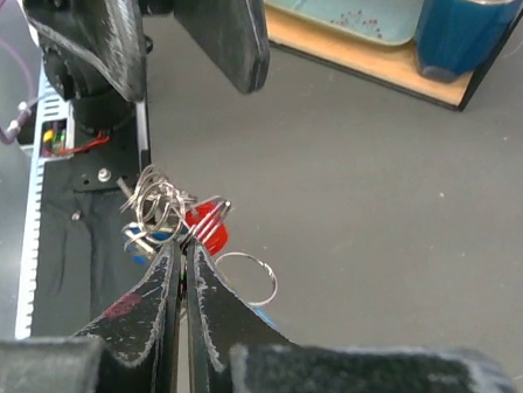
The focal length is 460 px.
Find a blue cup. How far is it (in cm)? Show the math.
Location: (471, 5)
Edges: (421, 16), (500, 36)
Span in pixels = sqrt((500 - 421)^2 + (36 - 16)^2) = 81 px
True span: about 7.4 cm
Depth = focal length * true span / span in pixels = 460 * 7.4 / 81 = 42.0 cm
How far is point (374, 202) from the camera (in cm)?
45.2
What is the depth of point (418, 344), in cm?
37.9
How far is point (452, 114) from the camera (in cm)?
50.2
